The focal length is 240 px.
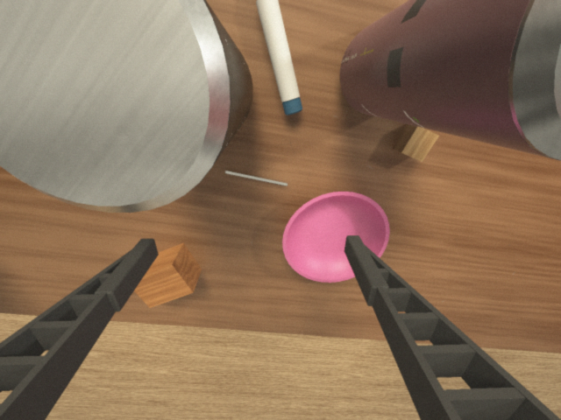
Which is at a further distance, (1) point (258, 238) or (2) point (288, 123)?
(1) point (258, 238)

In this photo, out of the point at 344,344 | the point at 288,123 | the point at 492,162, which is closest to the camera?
the point at 288,123

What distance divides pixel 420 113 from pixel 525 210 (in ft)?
0.705

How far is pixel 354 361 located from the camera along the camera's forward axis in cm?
158.0

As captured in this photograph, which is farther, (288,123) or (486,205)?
(486,205)

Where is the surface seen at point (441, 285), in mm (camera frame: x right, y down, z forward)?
(167, 79, 253)

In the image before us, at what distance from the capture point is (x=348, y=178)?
0.640 feet

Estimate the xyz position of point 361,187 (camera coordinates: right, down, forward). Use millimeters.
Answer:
(66, -18, 199)

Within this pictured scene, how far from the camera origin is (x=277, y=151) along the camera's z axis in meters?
0.182

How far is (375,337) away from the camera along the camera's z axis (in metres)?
0.284

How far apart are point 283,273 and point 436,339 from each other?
171 millimetres

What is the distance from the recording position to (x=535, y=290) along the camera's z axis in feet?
0.864

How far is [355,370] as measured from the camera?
162.3 cm

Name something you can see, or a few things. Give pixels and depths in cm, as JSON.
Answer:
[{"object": "marker", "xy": [280, 54], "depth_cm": 14.5}, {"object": "block", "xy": [169, 276], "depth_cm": 19.2}, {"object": "bowl", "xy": [328, 233], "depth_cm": 21.2}, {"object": "can", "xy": [117, 98], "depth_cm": 5.4}]

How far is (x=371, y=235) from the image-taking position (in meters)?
0.209

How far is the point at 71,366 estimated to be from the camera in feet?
0.209

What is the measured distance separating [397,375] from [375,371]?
0.582ft

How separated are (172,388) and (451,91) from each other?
2.103 metres
